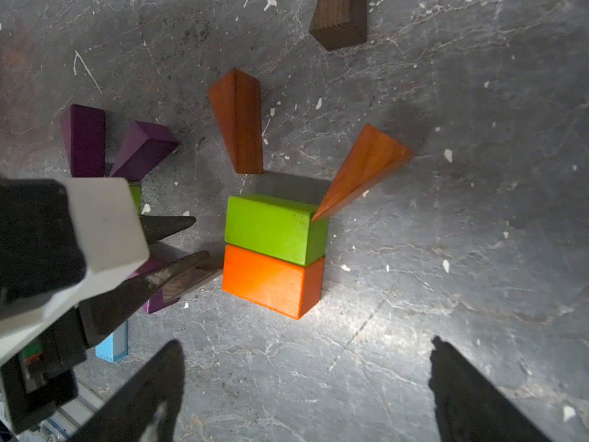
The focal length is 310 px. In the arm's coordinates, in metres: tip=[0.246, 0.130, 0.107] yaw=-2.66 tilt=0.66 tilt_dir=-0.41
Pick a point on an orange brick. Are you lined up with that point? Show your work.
Orange brick: at (270, 279)
Where the gripper would land if lowered vertically: (387, 276)
Offset right in the image ≈ -0.064 m
Offset up in the image ≈ -0.002 m
Image right, in the arm's axes = (cos(yaw), sin(yaw)) = (cos(-2.66), sin(-2.66)) = (-0.886, -0.463)
Image up, in the arm's axes = (-sin(yaw), cos(yaw)) = (0.463, -0.886)
Move = offset right * image right + offset up * image up = -0.064 * (-0.886, -0.463) + (-0.002) * (0.463, -0.886) = (0.056, 0.031) m
Target = tip + move = (0.246, 0.130) + (0.056, 0.031) = (0.302, 0.161) m
Length of the move = sqrt(0.056^2 + 0.031^2) = 0.064 m
Lined up (within 0.02 m)? 0.064 >= 0.02, so no
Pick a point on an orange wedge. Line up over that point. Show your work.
Orange wedge: at (364, 171)
Where the gripper would land if lowered vertically: (387, 276)
Offset right in the image ≈ -0.005 m
Offset up in the image ≈ 0.058 m
Image right, in the arm's axes = (cos(yaw), sin(yaw)) = (cos(-2.66), sin(-2.66)) = (-0.886, -0.463)
Image up, in the arm's axes = (-sin(yaw), cos(yaw)) = (0.463, -0.886)
Move = offset right * image right + offset up * image up = -0.005 * (-0.886, -0.463) + 0.058 * (0.463, -0.886) = (0.031, -0.049) m
Target = tip + move = (0.246, 0.130) + (0.031, -0.049) = (0.277, 0.081) m
Length of the move = sqrt(0.031^2 + (-0.049)^2) = 0.058 m
Lined up already (within 0.02 m)? 0.058 >= 0.02, so no
